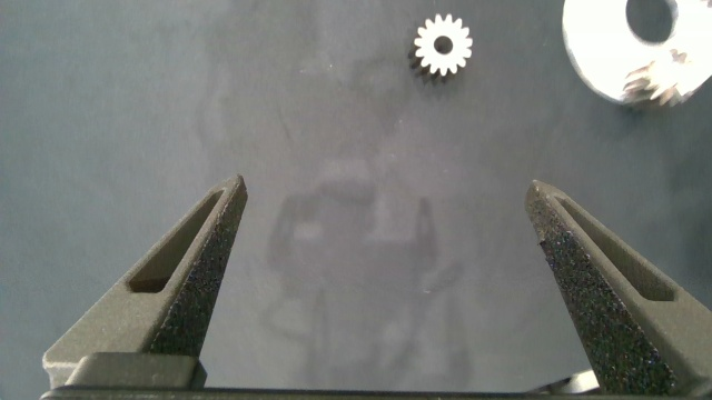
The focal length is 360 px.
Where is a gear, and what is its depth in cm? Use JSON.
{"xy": [443, 43], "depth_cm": 26.8}
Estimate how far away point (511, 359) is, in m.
0.307
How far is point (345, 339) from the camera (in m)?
0.297
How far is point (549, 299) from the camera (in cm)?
30.6
